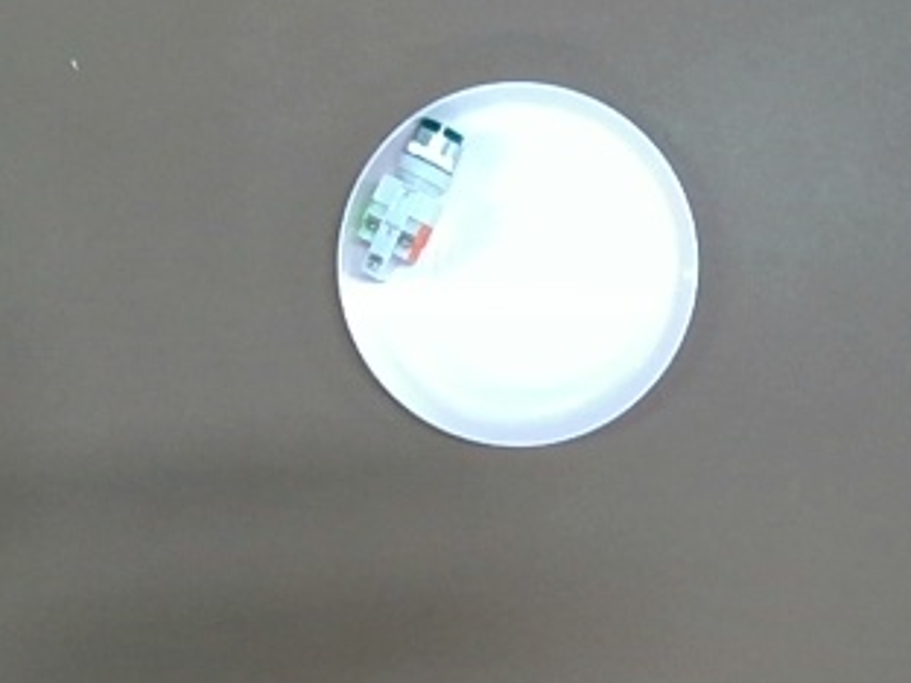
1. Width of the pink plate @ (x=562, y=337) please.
18.5 cm
